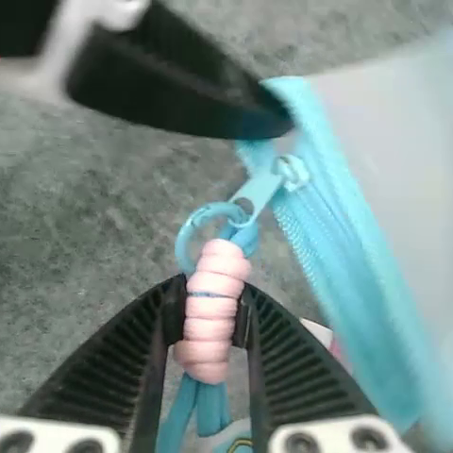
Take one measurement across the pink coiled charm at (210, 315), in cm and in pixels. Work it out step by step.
Physical size ~ 4.1 cm
Endpoints: (196, 377), (227, 242)
Apparent size = sqrt((227 - 196)**2 + (377 - 242)**2) = 139 px
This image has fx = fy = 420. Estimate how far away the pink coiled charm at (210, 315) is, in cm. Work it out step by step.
Distance from the camera = focal length * physical size / apparent size = 420 * 4.1 / 139 = 12.4 cm
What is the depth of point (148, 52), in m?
0.100
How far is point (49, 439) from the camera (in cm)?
7.2
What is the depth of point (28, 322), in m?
0.219
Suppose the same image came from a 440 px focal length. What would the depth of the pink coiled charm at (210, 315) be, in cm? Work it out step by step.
Distance from the camera = focal length * physical size / apparent size = 440 * 4.1 / 139 = 13.0 cm
